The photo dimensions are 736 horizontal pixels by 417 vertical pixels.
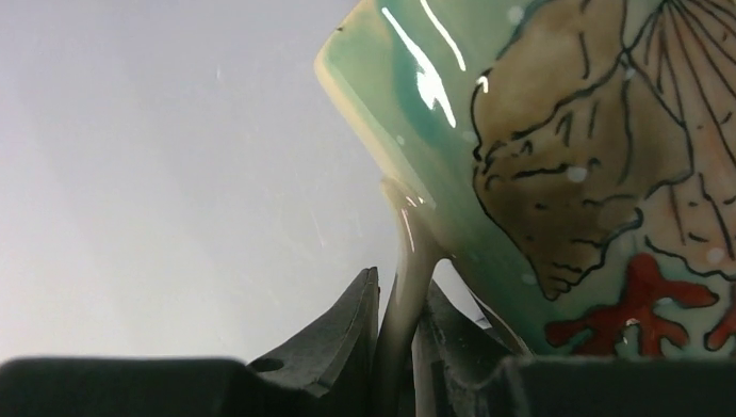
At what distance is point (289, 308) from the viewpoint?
28.80 inches

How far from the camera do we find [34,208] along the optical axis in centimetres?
65.2

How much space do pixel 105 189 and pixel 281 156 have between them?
25.0 cm

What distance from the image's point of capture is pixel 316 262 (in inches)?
29.32

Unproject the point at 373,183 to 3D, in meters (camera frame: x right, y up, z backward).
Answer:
(0.010, 0.040, -0.772)

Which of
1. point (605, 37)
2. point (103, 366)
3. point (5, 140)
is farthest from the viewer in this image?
point (5, 140)

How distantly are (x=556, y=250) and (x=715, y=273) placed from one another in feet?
0.115

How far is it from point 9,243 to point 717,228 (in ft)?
2.572

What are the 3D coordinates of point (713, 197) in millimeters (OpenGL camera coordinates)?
(75, 2, -94)

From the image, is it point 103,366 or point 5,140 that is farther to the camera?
point 5,140

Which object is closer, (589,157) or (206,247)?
(589,157)

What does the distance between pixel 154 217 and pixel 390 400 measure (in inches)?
25.94

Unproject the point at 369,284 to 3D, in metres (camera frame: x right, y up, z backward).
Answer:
(0.000, -0.021, -0.128)

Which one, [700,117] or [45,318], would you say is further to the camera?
[45,318]

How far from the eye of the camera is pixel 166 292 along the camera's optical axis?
688 millimetres

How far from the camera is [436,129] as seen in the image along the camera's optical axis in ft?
0.337

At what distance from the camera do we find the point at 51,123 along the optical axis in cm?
66.1

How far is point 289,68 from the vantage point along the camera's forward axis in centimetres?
74.3

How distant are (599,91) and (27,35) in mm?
788

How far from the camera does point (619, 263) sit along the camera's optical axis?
9.8 centimetres

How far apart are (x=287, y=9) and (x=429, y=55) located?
0.719 meters

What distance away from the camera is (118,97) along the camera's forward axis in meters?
0.682

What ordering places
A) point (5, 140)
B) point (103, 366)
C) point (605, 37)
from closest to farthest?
point (103, 366)
point (605, 37)
point (5, 140)
